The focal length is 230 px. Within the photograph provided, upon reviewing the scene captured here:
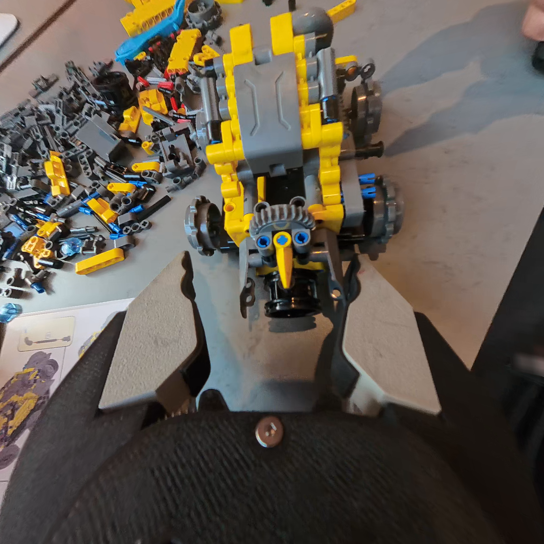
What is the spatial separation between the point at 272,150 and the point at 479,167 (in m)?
0.157

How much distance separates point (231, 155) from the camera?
9.7 centimetres

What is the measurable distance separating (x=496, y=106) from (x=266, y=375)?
25.0cm

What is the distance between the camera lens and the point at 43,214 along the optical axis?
0.667 feet

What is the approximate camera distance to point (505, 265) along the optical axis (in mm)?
136

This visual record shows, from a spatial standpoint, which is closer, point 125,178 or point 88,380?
point 88,380

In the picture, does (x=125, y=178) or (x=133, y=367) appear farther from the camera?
(x=125, y=178)

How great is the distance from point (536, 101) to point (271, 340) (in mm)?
251

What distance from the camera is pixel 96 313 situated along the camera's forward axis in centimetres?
17.1

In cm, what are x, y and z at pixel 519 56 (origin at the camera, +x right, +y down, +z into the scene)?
(19.0, -16.6, 17.6)

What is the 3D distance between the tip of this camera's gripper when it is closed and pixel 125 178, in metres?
0.152

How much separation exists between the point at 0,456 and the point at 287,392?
0.626 ft

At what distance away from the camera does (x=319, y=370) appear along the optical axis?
13.7cm

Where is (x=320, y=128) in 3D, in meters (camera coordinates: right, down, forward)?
(0.019, -0.056, 0.089)

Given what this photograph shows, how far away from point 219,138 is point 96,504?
115mm

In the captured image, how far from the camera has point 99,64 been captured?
253 mm

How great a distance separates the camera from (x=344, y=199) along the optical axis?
0.357 ft

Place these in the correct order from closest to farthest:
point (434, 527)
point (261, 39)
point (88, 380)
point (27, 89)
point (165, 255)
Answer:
point (434, 527), point (88, 380), point (165, 255), point (261, 39), point (27, 89)

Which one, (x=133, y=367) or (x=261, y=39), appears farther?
(x=261, y=39)

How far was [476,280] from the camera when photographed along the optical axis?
13.6 centimetres

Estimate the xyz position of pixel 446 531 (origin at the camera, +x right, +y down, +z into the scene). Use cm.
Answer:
(2.9, 4.3, 3.8)

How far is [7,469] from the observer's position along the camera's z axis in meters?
0.144

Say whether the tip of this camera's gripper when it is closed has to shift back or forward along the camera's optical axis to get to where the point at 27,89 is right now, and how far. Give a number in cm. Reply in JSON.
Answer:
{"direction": "forward", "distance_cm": 12.2}

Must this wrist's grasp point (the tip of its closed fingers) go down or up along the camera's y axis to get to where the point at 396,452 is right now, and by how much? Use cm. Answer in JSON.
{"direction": "down", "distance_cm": 5.2}

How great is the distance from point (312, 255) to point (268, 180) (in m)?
0.048

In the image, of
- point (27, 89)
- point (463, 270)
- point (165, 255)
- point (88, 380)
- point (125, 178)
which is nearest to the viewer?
point (88, 380)

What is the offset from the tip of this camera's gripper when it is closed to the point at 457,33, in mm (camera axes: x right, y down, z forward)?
(156, -185, 40)
